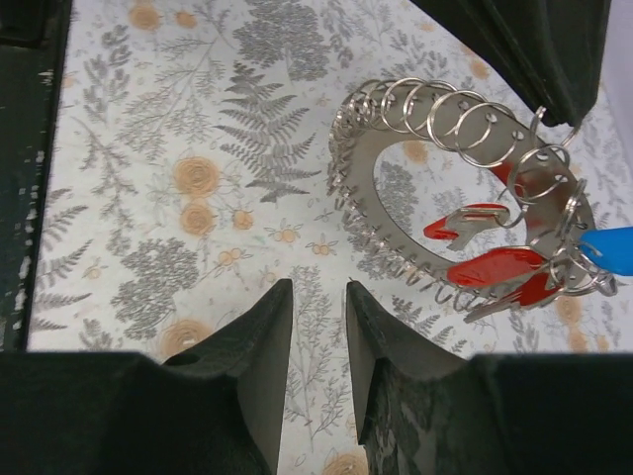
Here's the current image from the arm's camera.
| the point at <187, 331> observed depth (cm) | 31 |
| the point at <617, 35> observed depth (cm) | 59 |
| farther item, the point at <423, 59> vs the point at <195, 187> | point at <423, 59> |
